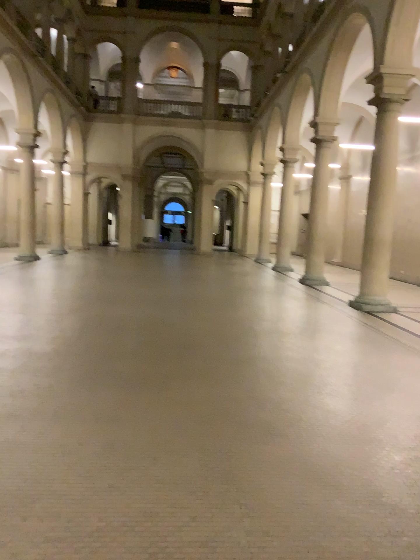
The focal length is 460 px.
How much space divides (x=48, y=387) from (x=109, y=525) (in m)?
2.02

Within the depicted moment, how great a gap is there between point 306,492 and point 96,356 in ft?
9.61

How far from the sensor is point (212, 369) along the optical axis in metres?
4.83

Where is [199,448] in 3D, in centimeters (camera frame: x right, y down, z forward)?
(-7, 118, 314)

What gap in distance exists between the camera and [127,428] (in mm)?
3377

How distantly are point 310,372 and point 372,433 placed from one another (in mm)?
1384

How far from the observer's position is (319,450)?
3191 mm

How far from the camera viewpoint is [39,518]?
7.72 feet

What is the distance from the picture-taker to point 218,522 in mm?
2383

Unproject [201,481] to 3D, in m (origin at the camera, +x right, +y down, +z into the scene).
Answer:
(-0.05, 1.22, 2.74)

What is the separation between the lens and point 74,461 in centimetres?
290

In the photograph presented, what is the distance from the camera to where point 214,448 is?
10.3 ft

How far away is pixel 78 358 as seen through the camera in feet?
16.0

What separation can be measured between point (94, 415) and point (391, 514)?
7.08 feet

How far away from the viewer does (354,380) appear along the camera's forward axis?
4.67 meters

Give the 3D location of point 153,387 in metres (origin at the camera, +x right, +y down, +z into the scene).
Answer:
(-0.51, 1.03, 4.25)
